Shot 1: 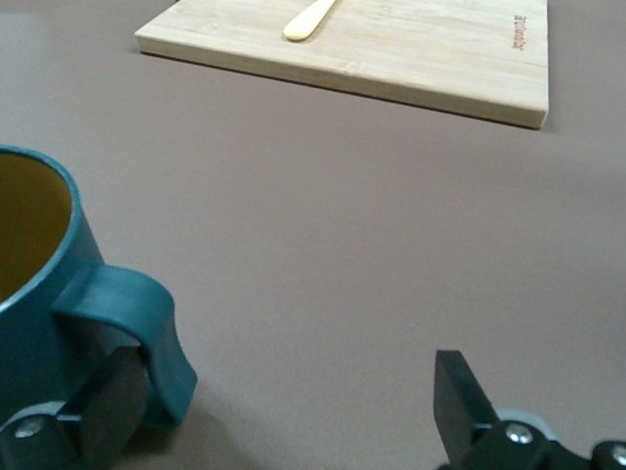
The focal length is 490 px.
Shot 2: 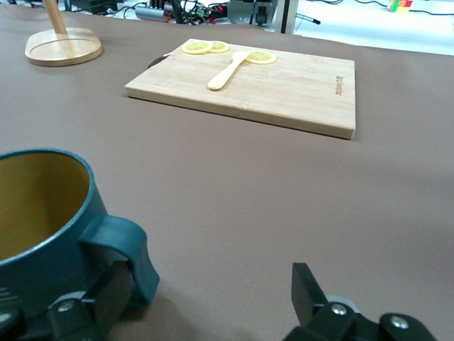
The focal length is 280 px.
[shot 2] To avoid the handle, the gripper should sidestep right.
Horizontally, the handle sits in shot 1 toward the left.
